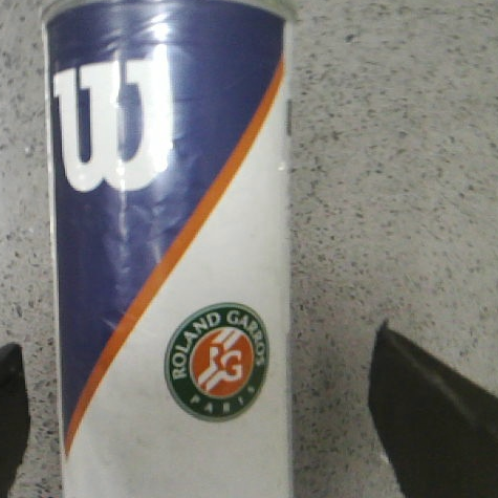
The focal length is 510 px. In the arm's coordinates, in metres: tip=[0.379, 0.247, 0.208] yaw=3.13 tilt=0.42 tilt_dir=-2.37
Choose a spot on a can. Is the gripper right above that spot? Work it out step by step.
Can: at (168, 84)
Going straight down, the gripper lands at: (188, 361)
Error right in the image ≈ -0.004 m
Error up in the image ≈ 0.067 m
Image right, in the arm's axes = (cos(yaw), sin(yaw)) = (cos(3.13), sin(3.13)) = (-1.000, 0.012)
Image up, in the arm's axes = (-sin(yaw), cos(yaw)) = (-0.012, -1.000)
Move = error right × image right + error up × image up = -0.004 × (-1.000, 0.012) + 0.067 × (-0.012, -1.000) = (0.003, -0.067) m
Goal = tip + move = (0.379, 0.247) + (0.003, -0.067) = (0.382, 0.180) m
Distance to move = √(0.003² + (-0.067)²) = 0.067 m
Lined up (within 0.02 m)? 0.067 ≥ 0.02, so no
